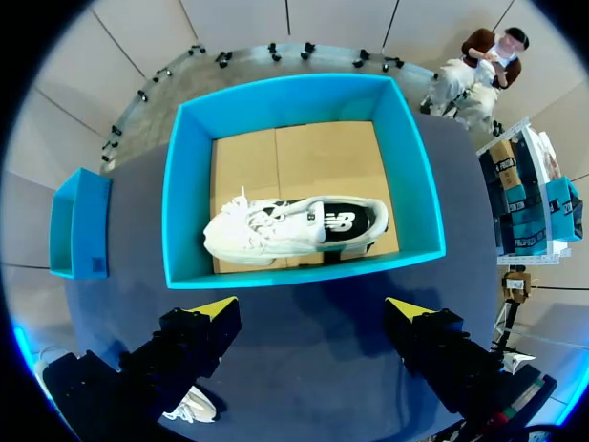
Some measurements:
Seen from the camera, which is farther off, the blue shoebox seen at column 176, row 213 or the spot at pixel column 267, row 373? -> the spot at pixel column 267, row 373
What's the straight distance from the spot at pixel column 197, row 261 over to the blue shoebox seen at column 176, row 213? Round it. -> 4 inches
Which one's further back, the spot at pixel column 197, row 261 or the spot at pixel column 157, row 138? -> the spot at pixel column 157, row 138
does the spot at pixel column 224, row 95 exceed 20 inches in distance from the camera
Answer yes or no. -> no
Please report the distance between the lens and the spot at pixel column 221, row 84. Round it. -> 55 inches
